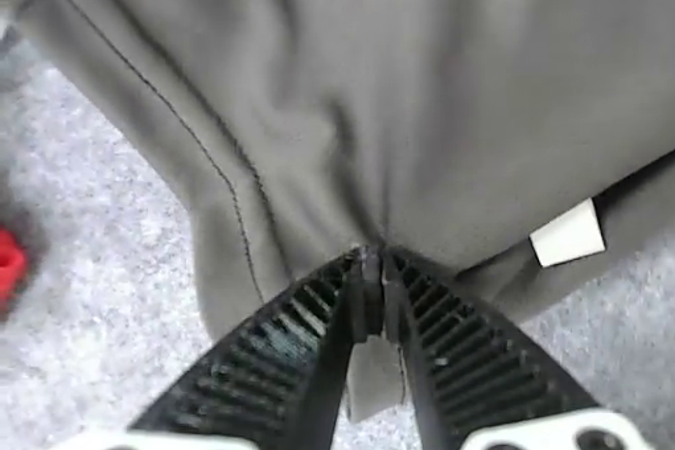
Determine the physical width of the small white label.

approximately 1 cm

Checking: how far is the small white label from my camera right now?

approximately 13 cm

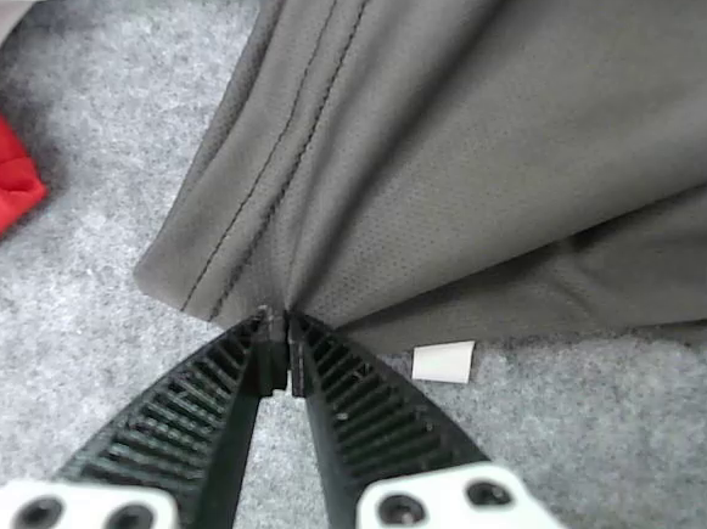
Checking: how far is the small white tag from my camera right now?

approximately 14 cm

